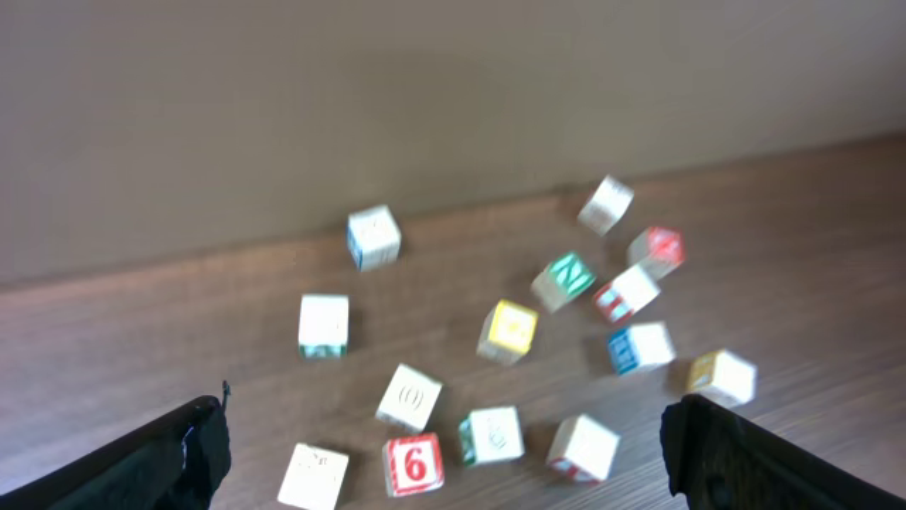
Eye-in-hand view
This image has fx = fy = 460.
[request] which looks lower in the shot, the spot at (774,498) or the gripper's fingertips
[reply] the spot at (774,498)
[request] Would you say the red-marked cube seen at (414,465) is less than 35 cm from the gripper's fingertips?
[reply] yes
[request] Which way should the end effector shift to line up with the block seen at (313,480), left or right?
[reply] left
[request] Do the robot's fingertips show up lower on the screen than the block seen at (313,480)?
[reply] no
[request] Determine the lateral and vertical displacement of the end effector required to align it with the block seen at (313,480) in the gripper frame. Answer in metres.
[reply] left: 0.076, down: 0.148
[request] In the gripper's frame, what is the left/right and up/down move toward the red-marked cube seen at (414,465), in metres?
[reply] left: 0.022, down: 0.151
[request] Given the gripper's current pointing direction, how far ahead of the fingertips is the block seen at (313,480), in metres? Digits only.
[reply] 0.100
